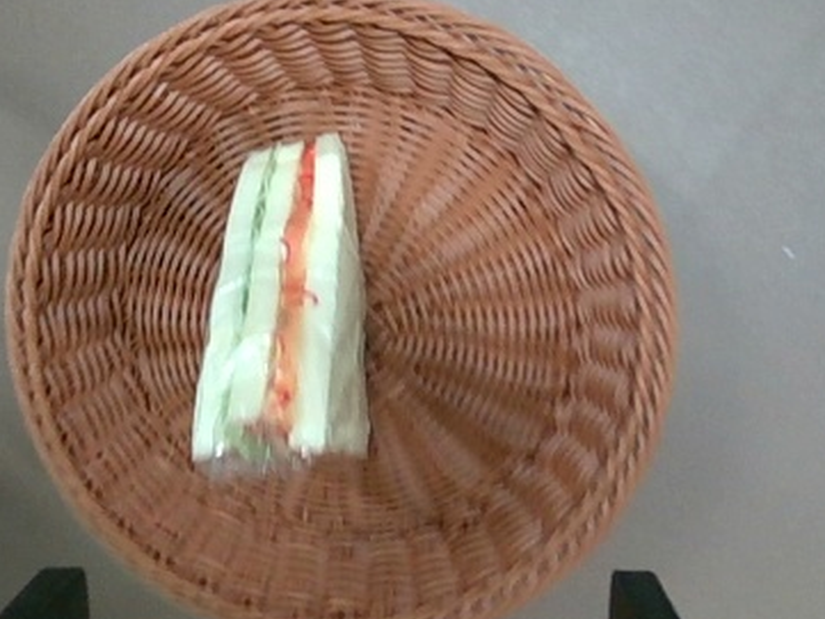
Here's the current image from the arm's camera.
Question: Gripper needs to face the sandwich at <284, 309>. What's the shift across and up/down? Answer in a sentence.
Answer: The lateral and vertical move bringing the gripper in line with the sandwich at <284, 309> is 4.0 cm to the left and 1.9 cm up.

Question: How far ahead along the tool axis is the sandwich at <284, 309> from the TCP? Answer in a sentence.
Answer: The sandwich at <284, 309> lies ahead of the gripper tips, along the gripper axis, by 18.3 cm.

